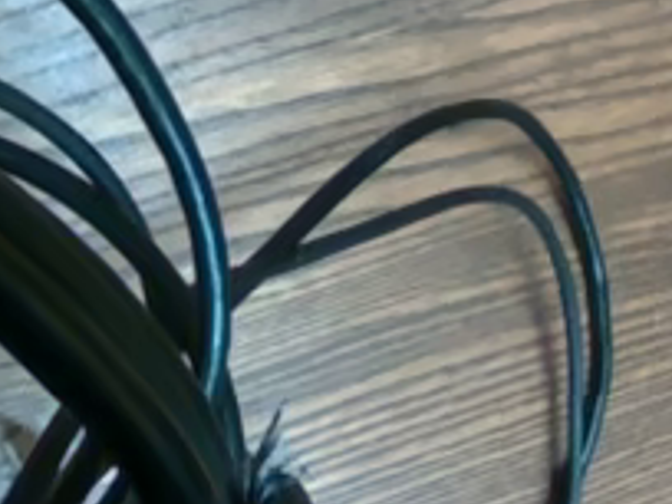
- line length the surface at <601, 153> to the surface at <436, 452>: 9.3 cm
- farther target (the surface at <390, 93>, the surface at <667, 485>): The surface at <667, 485>
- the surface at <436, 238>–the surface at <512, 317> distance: 3.3 cm
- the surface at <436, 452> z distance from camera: 29.5 cm
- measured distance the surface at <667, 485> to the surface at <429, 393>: 8.6 cm
